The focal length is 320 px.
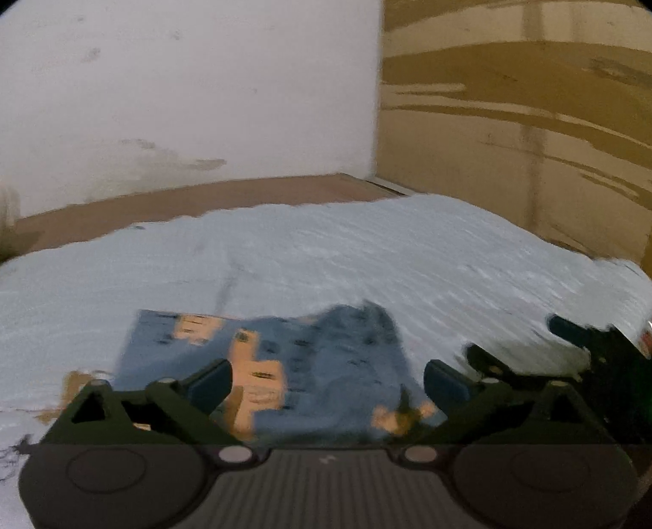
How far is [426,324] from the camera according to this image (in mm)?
303

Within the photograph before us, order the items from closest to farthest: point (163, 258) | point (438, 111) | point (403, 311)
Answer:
point (403, 311) < point (163, 258) < point (438, 111)

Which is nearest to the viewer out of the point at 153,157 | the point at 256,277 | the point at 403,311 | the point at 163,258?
the point at 403,311

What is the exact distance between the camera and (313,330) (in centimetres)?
24.1

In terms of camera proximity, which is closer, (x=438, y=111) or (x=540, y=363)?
(x=540, y=363)

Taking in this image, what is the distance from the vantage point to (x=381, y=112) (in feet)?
4.69

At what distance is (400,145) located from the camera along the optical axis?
52.43 inches

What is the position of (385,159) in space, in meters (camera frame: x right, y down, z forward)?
(0.288, -0.514, 1.466)

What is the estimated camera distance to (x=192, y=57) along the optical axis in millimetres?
1079

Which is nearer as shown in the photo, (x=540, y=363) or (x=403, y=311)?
(x=540, y=363)

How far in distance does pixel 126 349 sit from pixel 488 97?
109.6 centimetres

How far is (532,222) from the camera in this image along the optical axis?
0.76 metres

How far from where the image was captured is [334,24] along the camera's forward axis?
1.21 metres

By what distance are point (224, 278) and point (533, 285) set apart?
0.43 m

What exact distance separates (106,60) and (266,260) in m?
1.36

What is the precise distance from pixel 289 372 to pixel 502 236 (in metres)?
0.56

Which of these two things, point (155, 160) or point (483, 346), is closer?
point (483, 346)

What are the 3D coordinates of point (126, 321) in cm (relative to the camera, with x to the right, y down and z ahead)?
(-22.3, 6.0, 29.8)

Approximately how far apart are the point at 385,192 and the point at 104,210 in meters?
1.06

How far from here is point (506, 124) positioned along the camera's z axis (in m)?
0.78

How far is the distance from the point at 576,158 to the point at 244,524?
35.75 inches

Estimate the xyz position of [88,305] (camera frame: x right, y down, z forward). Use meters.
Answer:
(-0.312, 0.047, 0.326)

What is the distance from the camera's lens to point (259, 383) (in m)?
0.20
